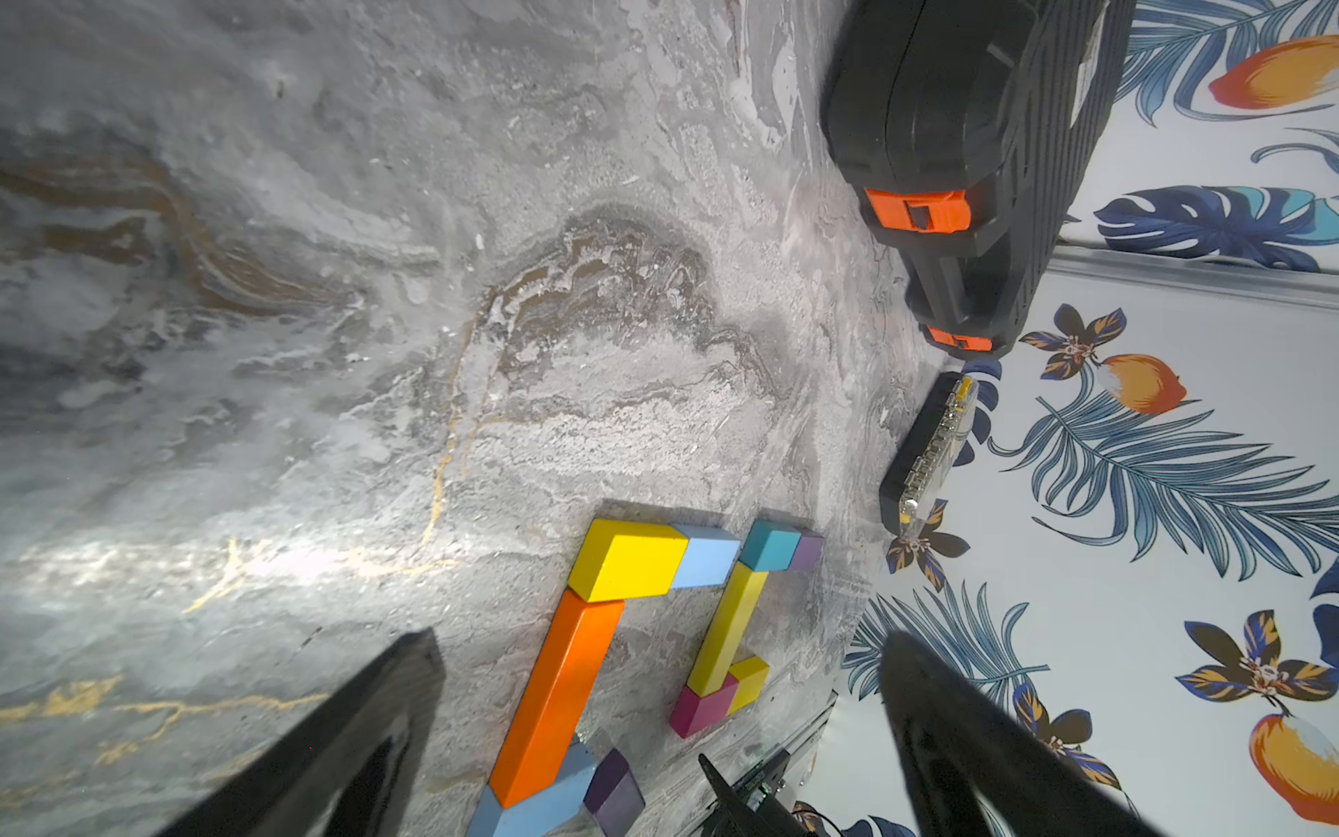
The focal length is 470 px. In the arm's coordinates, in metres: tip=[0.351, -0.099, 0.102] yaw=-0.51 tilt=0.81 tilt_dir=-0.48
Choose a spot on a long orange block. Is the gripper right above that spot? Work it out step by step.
Long orange block: at (559, 695)
Where the gripper would land: (457, 474)
Error right in the image ≈ 0.018 m
Error up in the image ≈ -0.112 m
Image right, in the arm's axes = (cos(yaw), sin(yaw)) = (cos(-0.51), sin(-0.51)) = (0.873, -0.488)
Image up, in the arm's axes = (-sin(yaw), cos(yaw)) = (0.488, 0.873)
Move = error right × image right + error up × image up = 0.018 × (0.873, -0.488) + (-0.112) × (0.488, 0.873) = (-0.039, -0.107) m
Target = tip + move = (0.351, -0.099) + (-0.039, -0.107) = (0.312, -0.206) m
Distance to move = √((-0.039)² + (-0.107)²) = 0.114 m
Lined up (within 0.02 m)? 0.114 ≥ 0.02, so no
